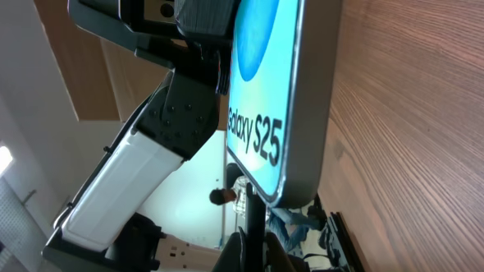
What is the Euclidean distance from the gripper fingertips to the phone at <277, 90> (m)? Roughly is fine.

~0.06 meters

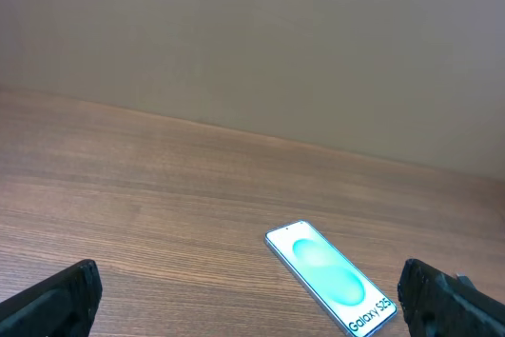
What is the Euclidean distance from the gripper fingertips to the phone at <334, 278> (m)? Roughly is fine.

~0.26 meters

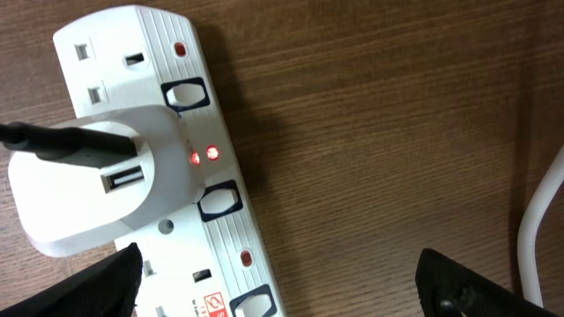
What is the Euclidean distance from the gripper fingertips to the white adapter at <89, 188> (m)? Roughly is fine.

~0.07 meters

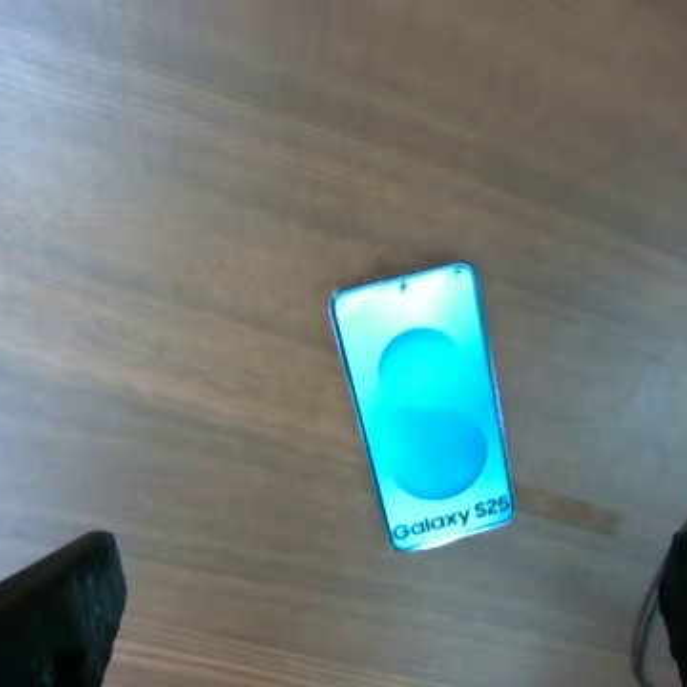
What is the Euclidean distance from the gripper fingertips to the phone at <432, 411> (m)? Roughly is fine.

~0.21 meters

